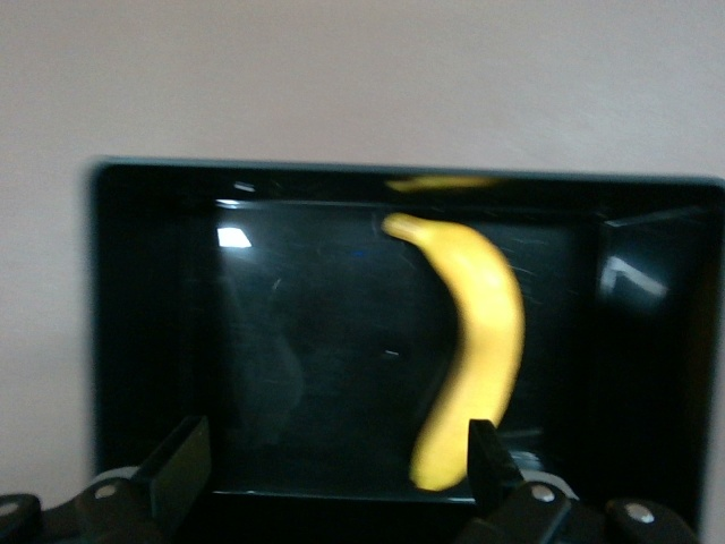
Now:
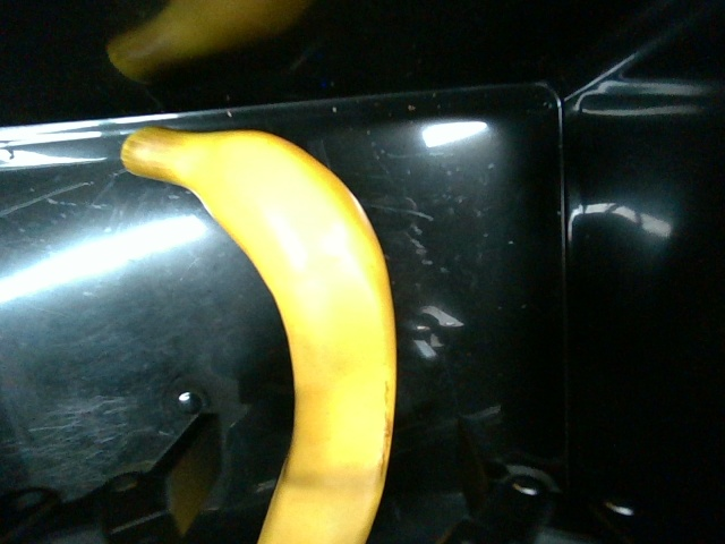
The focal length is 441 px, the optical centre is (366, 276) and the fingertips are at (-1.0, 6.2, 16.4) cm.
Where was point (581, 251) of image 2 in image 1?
[606, 297]
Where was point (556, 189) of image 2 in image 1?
[596, 265]
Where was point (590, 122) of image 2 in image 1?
[620, 232]
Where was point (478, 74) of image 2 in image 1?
[565, 206]
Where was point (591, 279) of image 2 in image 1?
[611, 313]
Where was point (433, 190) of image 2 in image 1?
[536, 260]
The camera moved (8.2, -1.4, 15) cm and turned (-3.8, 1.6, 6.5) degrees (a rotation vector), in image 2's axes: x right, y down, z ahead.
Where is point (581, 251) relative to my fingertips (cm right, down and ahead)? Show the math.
Same point in image 1: (606, 297)
Lens distortion: small, but the parallax is too slight for a reliable depth
Depth by eye ≈ 15.8 cm
Right of the camera = (x - centre x) · depth / focal length = (581 - 366) · 15.8 / 441 = 7.7 cm
Down from the camera = (y - centre y) · depth / focal length = (251 - 276) · 15.8 / 441 = -0.9 cm
From the fingertips = (right, down, depth) - fingertips = (7.7, -0.9, 15.8) - (-1.0, 6.2, 16.4) = (8.7, -7.1, -0.6) cm
Is that point where the fingertips would close? no
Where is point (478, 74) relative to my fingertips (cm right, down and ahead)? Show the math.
Same point in image 1: (565, 206)
Lens distortion: small
Corrected for the turn = (565, 206) rotated by (3.8, -1.6, -6.5) degrees = (542, 155)
Shift in y = 155 - 74 = 81 px
Pixels from centre = 155 - 276 = -121 px
Depth = (focal length · move down - pixels from centre · move ahead) / shift = (441 · (-1.4) - (-121) · 15) / 81 = (-617.4 - (-1815)) / 81 = 1197.6 / 81 = 14.8 cm
Right of the camera = (x - centre x) · depth / focal length = (478 - 366) · 14.8 / 441 = 3.8 cm
Down from the camera = (y - centre y) · depth / focal length = (74 - 276) · 14.8 / 441 = -6.8 cm
From the fingertips = (right, down, depth) - fingertips = (3.8, -6.8, 14.8) - (-1.0, 6.2, 16.4) = (4.8, -13.0, -1.6) cm
Is that point where the fingertips would close? no
